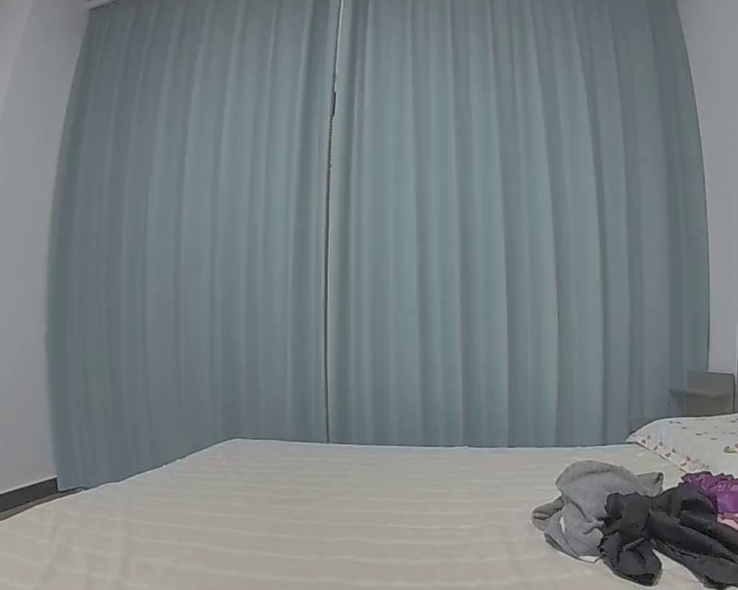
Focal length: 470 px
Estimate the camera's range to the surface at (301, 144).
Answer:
216.8 centimeters from the camera.
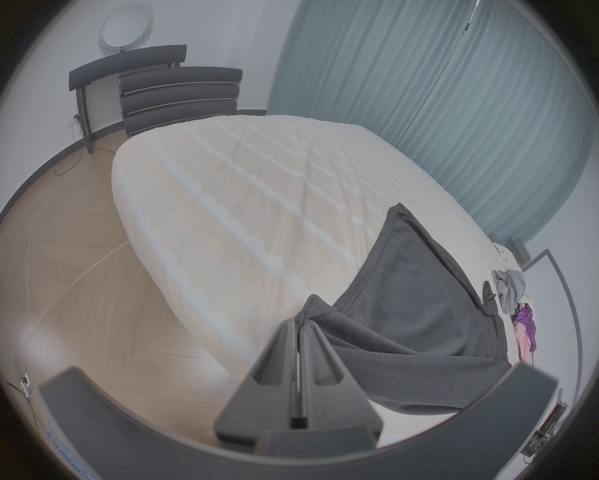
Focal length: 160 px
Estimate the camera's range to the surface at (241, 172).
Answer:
22.6 centimeters from the camera.
